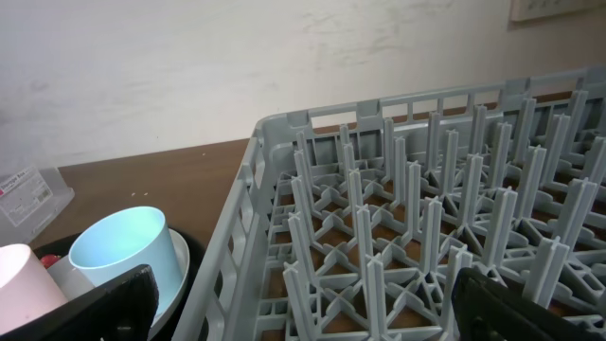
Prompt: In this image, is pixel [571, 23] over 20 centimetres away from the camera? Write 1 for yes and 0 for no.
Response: 1

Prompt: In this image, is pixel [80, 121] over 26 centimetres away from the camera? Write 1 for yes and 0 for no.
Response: 1

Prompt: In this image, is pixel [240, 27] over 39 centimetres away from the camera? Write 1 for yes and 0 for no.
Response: 1

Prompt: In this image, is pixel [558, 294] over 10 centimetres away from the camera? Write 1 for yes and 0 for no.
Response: 1

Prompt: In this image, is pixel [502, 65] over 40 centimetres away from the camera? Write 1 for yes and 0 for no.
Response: 1

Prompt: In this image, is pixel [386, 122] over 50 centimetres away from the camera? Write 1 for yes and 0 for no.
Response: 0

